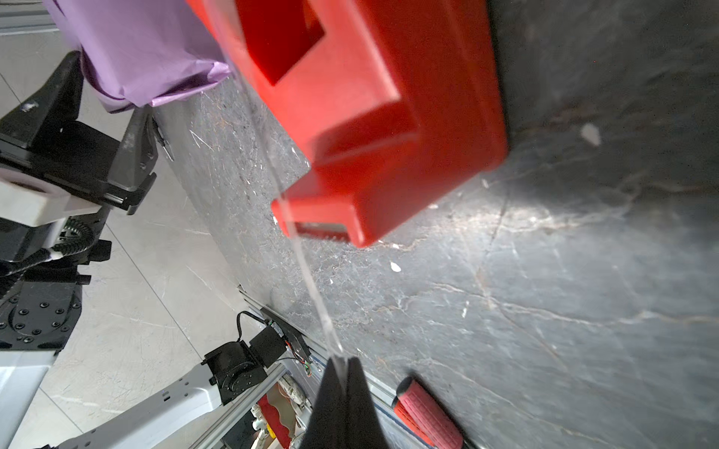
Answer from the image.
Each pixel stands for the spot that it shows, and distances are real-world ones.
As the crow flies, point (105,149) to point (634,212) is 36.3 centimeters.
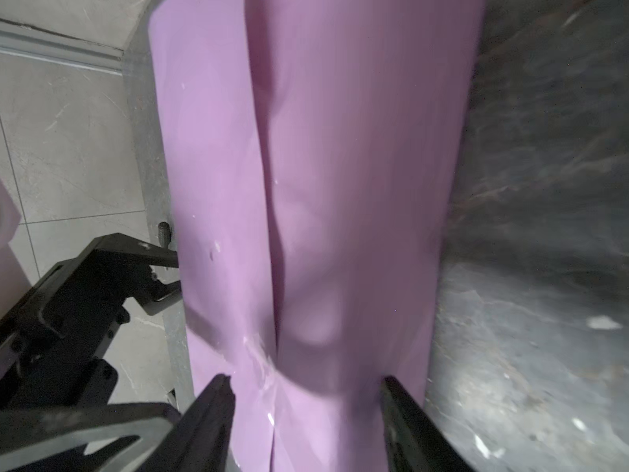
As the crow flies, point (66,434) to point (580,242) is 19.8 centimeters.
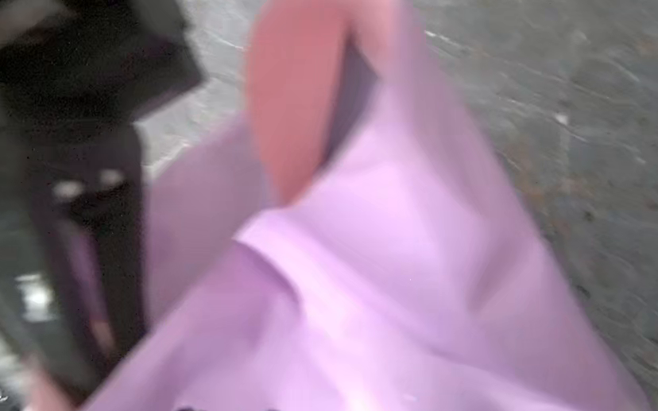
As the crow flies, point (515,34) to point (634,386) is 16.7 centimeters.
